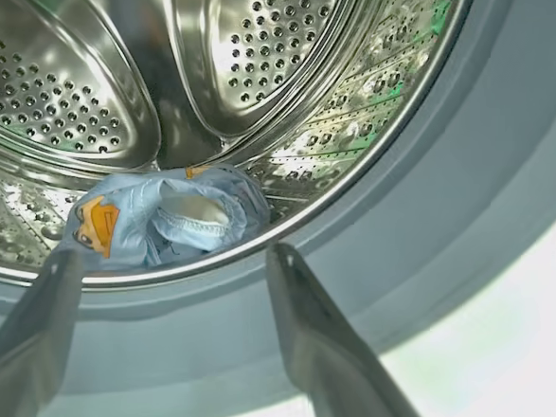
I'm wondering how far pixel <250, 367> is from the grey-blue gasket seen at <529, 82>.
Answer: 13.6 cm.
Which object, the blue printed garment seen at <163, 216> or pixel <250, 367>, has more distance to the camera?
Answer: The blue printed garment seen at <163, 216>.
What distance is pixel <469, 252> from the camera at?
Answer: 16.7 cm.
